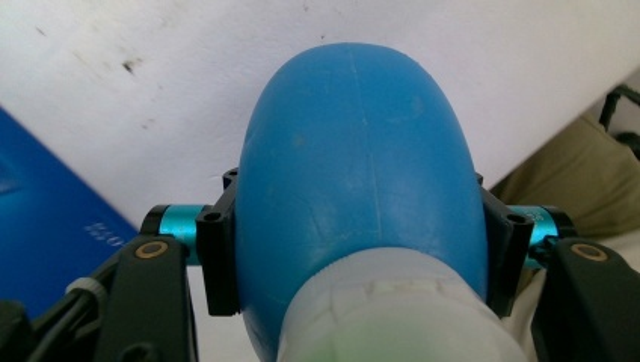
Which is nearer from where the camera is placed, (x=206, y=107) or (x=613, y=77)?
(x=206, y=107)

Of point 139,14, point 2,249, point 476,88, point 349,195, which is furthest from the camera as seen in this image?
point 476,88

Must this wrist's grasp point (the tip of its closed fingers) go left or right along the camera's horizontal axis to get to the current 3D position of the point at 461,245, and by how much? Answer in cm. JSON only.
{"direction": "right", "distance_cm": 2.3}

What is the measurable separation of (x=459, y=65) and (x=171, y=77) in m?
0.217

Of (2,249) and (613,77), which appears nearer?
(2,249)

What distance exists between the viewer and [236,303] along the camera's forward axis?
0.279 feet

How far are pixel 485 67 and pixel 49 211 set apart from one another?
32.2 cm

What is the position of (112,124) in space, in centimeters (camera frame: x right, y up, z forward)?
(-15.3, 4.2, 24.0)

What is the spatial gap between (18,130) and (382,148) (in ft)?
0.906

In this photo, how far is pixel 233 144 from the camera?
0.825 ft

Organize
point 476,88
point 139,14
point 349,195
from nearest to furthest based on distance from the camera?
point 349,195 < point 139,14 < point 476,88

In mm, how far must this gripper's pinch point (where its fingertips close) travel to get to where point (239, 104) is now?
163

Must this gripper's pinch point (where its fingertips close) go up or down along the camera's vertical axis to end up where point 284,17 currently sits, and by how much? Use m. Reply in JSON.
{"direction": "up", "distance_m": 0.125}

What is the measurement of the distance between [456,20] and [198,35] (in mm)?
190

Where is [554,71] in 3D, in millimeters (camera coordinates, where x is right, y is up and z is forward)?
(187, 88, 259)

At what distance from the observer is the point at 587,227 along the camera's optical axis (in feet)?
1.334

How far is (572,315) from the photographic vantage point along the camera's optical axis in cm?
6.1

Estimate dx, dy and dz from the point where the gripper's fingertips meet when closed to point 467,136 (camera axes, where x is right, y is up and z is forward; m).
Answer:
(0.110, 0.044, 0.153)

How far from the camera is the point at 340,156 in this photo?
0.074m

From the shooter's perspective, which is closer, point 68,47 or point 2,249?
point 2,249

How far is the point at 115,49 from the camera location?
0.750 ft

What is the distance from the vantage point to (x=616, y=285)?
0.062 metres

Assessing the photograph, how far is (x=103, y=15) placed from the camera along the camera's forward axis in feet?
0.733

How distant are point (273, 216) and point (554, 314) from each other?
0.207 feet

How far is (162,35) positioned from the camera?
0.753 ft

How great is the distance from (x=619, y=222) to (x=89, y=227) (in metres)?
0.553

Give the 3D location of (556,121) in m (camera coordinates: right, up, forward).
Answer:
(0.195, 0.050, 0.269)
